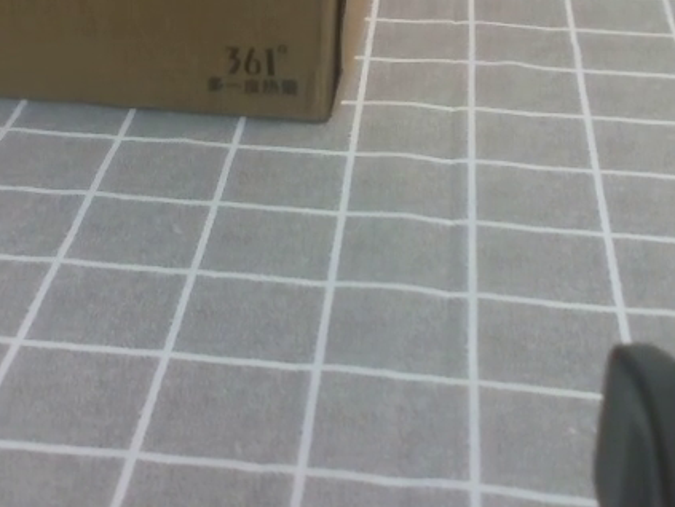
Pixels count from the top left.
- the point at (66,2) minus the point at (575,381) depth (centimetres): 8
- the point at (532,101) minus the point at (90,461) depth (centimetres): 15
- farther object (the point at (249,0) | the point at (528,354)): point at (249,0)
- estimated depth of the point at (3,292) (centimetres): 32
- the point at (575,381) to the point at (90,461) straight line (centimetres): 15
- the point at (528,354) ↔ the point at (532,101) distance (centimetres): 15
- the point at (3,292)–the point at (66,2) distance (centimetres): 13
